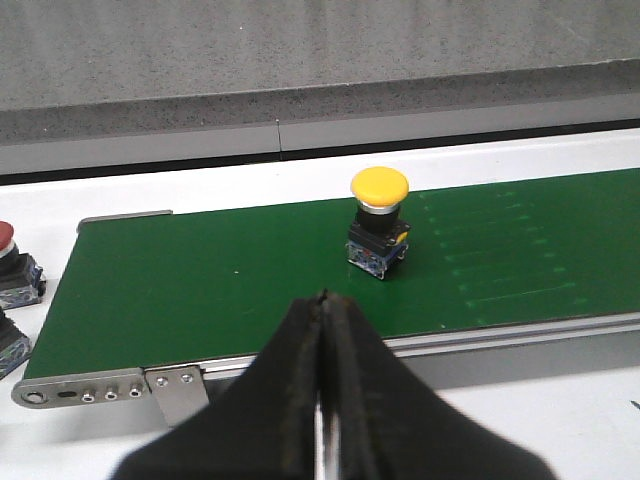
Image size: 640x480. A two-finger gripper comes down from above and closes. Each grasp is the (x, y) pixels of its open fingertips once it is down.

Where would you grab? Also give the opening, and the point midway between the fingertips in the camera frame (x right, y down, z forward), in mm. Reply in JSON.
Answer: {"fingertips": [[334, 214], [421, 218]], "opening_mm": 59, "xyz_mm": [39, -1, 334]}

